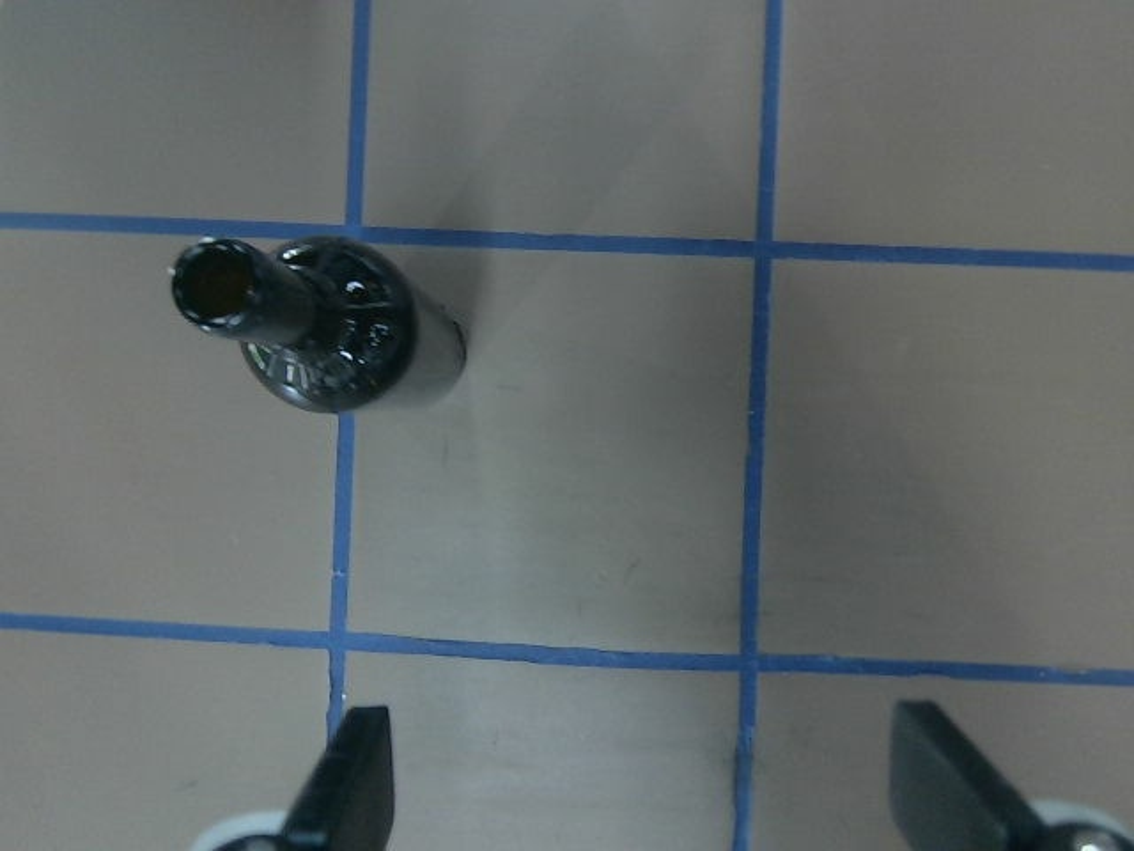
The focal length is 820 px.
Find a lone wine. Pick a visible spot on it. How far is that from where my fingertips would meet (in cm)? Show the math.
Where the fingertips would meet: at (635, 722), depth: about 16.0 cm
Lone wine: at (346, 328), depth: about 31.1 cm
Forward = object depth - fingertip depth = 31.1 - 16.0 = 15.1 cm
Right of the fingertips: about -9.8 cm
Down from the fingertips: about -9.5 cm
Straight-line distance = sqrt(forward^2 + right^2 + down^2) = sqrt(15.1^2 + (-9.8)^2 + (-9.5)^2) = 20.4 cm
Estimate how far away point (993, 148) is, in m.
0.47
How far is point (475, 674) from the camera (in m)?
0.48
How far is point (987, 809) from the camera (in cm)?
11.2
